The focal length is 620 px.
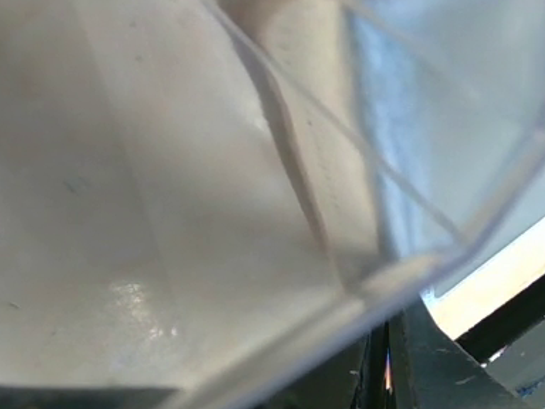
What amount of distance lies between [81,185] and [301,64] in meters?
0.04

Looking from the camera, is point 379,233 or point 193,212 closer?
point 193,212

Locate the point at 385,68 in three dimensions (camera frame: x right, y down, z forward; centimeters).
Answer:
(2.0, -2.4, 10.6)

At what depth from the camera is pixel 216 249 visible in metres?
0.12

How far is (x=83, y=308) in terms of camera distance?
0.11 metres

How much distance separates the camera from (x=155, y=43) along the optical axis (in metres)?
0.09

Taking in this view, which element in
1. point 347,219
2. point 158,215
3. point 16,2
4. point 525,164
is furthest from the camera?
point 525,164

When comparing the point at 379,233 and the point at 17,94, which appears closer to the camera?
the point at 17,94

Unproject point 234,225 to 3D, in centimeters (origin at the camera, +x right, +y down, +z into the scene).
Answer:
(-0.6, 0.4, 11.3)

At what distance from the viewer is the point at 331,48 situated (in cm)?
9.8

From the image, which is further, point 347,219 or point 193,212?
point 347,219

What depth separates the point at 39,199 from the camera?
0.09 metres

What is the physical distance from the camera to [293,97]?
0.10 m

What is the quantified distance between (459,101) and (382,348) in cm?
5.6

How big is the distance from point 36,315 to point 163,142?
35 mm

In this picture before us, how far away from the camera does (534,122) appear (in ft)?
0.46

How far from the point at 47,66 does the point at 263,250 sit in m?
0.06

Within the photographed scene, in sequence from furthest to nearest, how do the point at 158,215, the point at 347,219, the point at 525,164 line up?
the point at 525,164 > the point at 347,219 > the point at 158,215

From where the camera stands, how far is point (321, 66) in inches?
3.89

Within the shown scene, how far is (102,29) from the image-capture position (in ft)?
0.27

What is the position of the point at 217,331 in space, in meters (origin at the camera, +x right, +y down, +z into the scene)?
(-0.011, 0.026, 0.131)

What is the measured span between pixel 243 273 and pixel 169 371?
0.089 feet
